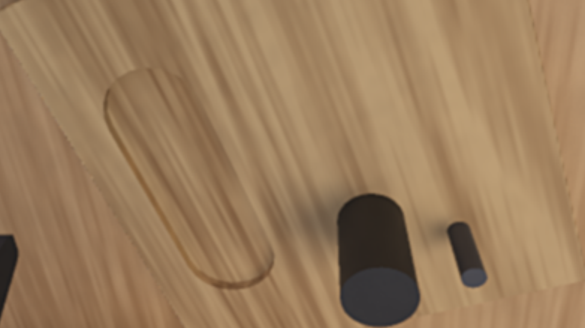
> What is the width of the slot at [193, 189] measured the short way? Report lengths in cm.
approximately 3.1 cm
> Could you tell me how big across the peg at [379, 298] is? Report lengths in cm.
approximately 2.1 cm
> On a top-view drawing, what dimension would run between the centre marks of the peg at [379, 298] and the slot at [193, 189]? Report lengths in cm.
approximately 5.8 cm
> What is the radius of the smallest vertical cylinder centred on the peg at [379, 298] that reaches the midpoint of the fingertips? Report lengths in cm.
approximately 5.8 cm
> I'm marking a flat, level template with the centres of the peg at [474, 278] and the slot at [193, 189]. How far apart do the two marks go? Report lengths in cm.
approximately 8.5 cm
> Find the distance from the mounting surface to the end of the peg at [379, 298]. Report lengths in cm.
approximately 3.5 cm
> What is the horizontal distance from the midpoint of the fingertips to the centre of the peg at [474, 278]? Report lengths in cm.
approximately 7.3 cm
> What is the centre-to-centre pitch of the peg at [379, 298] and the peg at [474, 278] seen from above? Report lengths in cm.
approximately 2.8 cm
